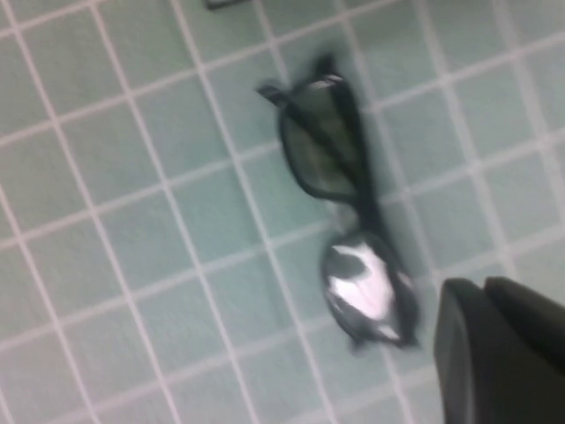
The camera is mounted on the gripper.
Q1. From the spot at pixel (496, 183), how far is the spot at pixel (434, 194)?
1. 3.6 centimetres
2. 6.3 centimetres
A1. 1. 3.6 centimetres

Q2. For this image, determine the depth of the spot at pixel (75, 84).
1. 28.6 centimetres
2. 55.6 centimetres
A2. 1. 28.6 centimetres

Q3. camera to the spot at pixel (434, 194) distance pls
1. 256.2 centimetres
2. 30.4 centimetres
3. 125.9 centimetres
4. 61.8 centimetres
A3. 2. 30.4 centimetres

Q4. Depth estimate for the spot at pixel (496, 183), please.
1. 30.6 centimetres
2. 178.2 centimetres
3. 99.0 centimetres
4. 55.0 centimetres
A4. 1. 30.6 centimetres

